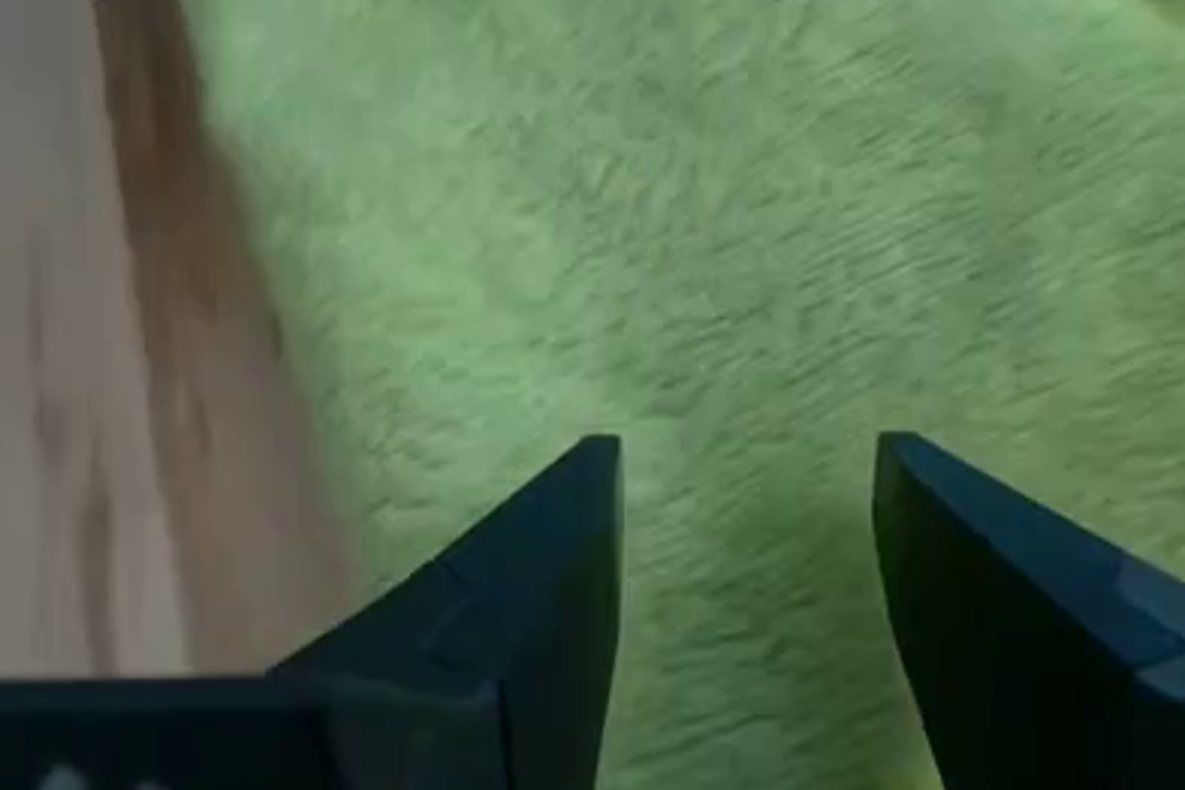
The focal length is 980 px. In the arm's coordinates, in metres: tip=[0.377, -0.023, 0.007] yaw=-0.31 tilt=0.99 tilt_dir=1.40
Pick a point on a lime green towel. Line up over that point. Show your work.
Lime green towel: at (755, 164)
Spot straight below the gripper: (776, 530)
Error right in the image ≈ 0.001 m
Error up in the image ≈ 0.060 m
Image right, in the arm's axes = (cos(yaw), sin(yaw)) = (cos(-0.31), sin(-0.31)) = (0.952, -0.305)
Image up, in the arm's axes = (-sin(yaw), cos(yaw)) = (0.305, 0.952)
Move = error right * image right + error up * image up = 0.001 * (0.952, -0.305) + 0.060 * (0.305, 0.952) = (0.019, 0.057) m
Target = tip + move = (0.377, -0.023) + (0.019, 0.057) = (0.396, 0.034) m
Distance to move = sqrt(0.019^2 + 0.057^2) = 0.060 m
Lined up already (within 0.02 m)? 0.060 >= 0.02, so no
